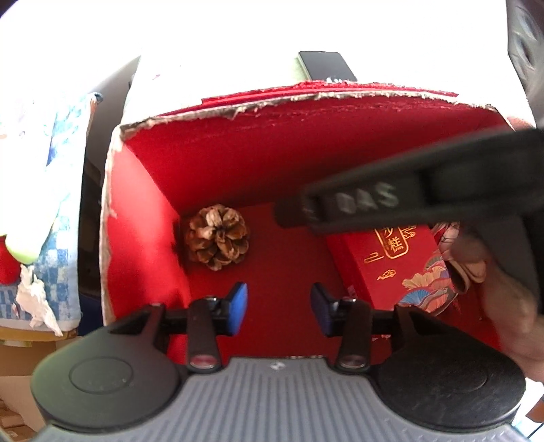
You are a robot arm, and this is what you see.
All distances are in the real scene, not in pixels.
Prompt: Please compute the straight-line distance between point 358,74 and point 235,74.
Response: Approximately 19.0 centimeters.

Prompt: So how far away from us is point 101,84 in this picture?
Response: Somewhere near 38.3 centimeters.

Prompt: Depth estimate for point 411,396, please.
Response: It's roughly 4.3 centimeters from the lens.

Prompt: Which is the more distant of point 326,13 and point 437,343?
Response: Point 326,13 is further away.

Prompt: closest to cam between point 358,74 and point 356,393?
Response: Point 356,393.

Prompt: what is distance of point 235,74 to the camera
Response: I'd say 31.7 centimeters.

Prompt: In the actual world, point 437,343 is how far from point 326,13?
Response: Looks like 58.1 centimeters.

